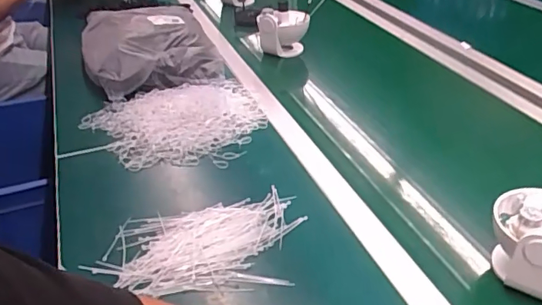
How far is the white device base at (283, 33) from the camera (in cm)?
115.2
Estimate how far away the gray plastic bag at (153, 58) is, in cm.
105.5
